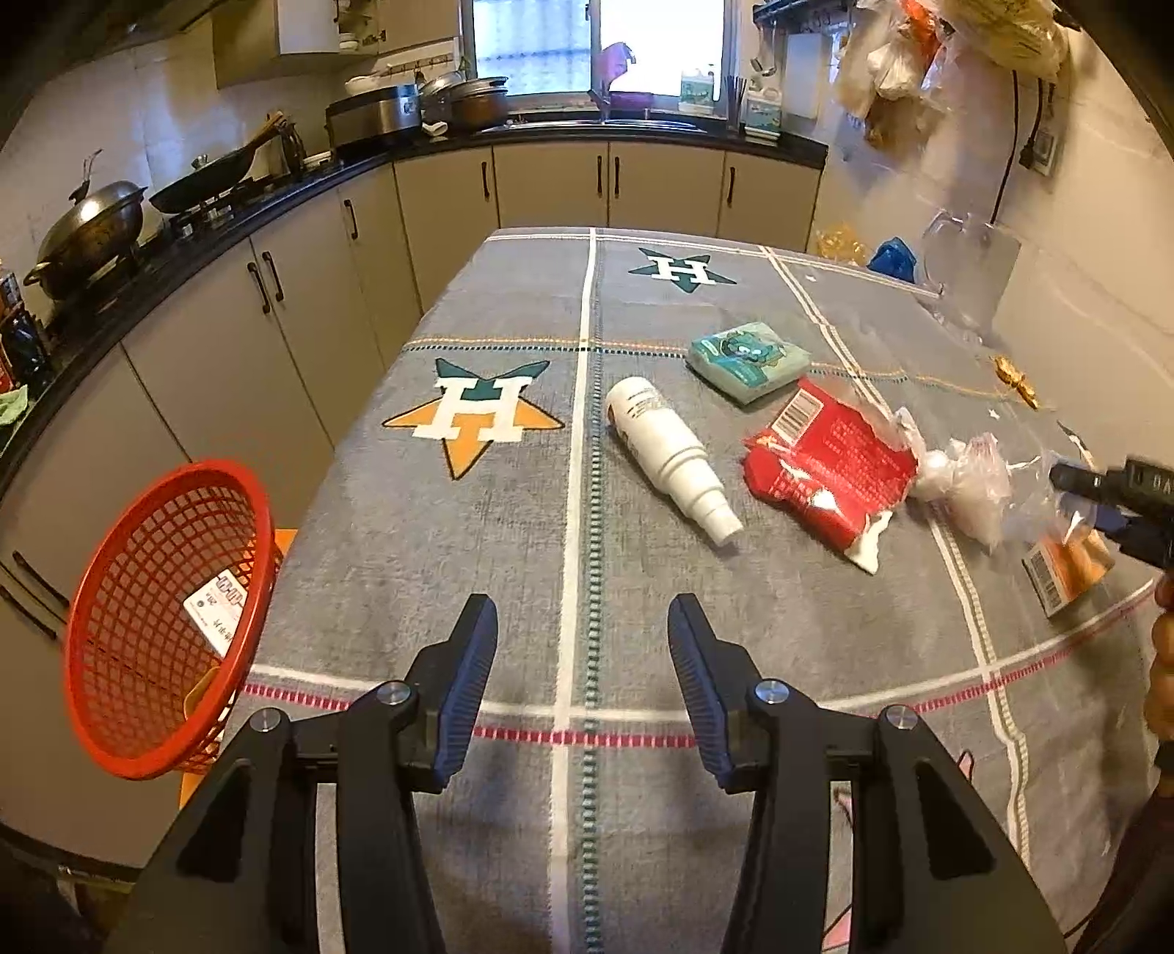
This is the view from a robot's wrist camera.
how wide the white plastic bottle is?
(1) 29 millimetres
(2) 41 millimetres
1
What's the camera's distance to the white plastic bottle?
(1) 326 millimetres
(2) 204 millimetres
2
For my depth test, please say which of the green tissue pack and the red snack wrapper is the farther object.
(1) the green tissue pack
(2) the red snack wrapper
1
